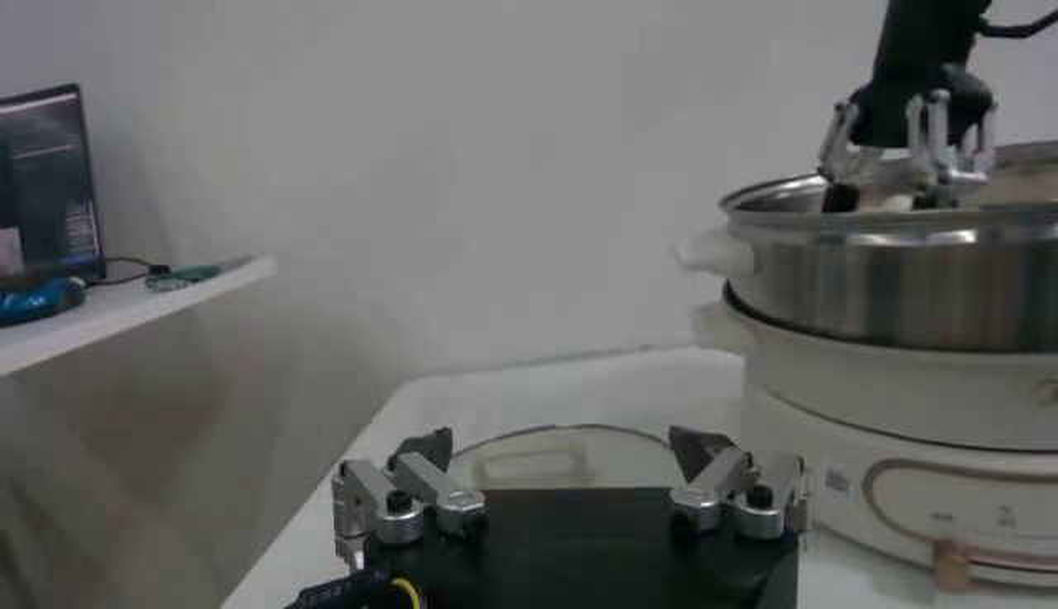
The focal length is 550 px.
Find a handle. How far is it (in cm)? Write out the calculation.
Pixel: (718, 254)
Endpoints: (675, 252), (752, 252)
Span in the image = 752 - 675 = 77 px
True span: about 5.6 cm
Distance from the camera = focal length * true span / span in the image = 550 * 5.6 / 77 = 40.0 cm
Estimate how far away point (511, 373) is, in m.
0.74
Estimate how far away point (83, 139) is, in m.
0.70
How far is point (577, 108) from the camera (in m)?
0.67
